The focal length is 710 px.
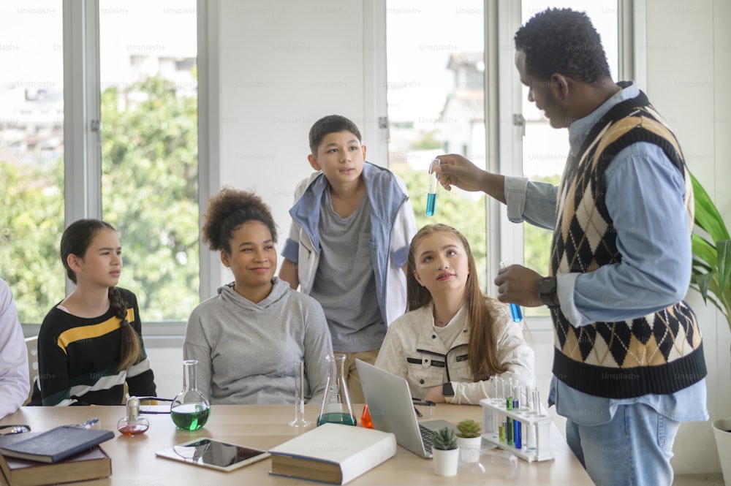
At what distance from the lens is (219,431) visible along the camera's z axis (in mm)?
1854

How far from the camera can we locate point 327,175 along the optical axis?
2.80 meters

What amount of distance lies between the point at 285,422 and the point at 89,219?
1495 millimetres

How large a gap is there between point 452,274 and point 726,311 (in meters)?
1.65

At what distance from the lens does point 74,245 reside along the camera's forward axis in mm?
2816

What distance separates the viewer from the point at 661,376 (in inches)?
58.3

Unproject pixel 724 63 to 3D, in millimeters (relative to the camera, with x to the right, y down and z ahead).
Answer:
(1801, -901, 3537)

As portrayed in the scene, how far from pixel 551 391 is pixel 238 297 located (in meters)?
1.19

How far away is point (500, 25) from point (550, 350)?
169 cm

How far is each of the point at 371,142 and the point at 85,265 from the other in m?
1.52

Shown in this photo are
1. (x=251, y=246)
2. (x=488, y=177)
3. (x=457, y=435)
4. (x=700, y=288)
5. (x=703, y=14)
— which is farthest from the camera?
(x=703, y=14)

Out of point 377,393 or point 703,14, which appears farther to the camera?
point 703,14

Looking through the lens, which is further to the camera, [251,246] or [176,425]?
[251,246]

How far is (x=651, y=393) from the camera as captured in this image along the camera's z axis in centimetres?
148

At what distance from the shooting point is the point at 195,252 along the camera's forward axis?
12.1 ft

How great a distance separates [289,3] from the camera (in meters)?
3.53

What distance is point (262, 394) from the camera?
2.34 metres

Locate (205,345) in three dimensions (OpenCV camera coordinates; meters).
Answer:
(-0.54, 0.35, 2.41)

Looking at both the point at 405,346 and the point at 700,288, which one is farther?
the point at 700,288

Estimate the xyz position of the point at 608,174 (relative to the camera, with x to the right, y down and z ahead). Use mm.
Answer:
(497, -141, 1444)

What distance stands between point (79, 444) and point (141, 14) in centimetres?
272

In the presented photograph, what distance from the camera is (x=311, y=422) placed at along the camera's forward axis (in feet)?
6.28

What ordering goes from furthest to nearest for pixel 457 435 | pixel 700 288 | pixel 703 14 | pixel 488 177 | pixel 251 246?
1. pixel 703 14
2. pixel 700 288
3. pixel 251 246
4. pixel 488 177
5. pixel 457 435
